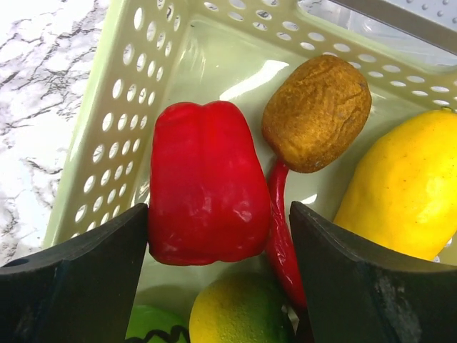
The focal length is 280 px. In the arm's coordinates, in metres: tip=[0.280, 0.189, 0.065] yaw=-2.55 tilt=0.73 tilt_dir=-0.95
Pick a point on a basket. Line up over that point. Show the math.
Basket: pixel (167, 53)
Going straight down, the gripper lands at: (218, 210)
Offset right in the picture ≈ -0.029 m
Offset up in the picture ≈ 0.084 m
Picture right, in the arm's axes = (cos(yaw), sin(yaw)) = (cos(-2.55), sin(-2.55)) = (-0.830, -0.558)
Picture up, in the arm's axes = (-sin(yaw), cos(yaw)) = (0.558, -0.830)
Move = offset right * picture right + offset up * picture up = -0.029 * (-0.830, -0.558) + 0.084 * (0.558, -0.830) = (0.071, -0.054) m
New position = tip + move = (0.280, 0.189) + (0.071, -0.054) = (0.351, 0.135) m
Length of the move = sqrt(0.071^2 + (-0.054)^2) = 0.089 m
Lined up to begin with (within 0.02 m)? 0.089 >= 0.02, so no
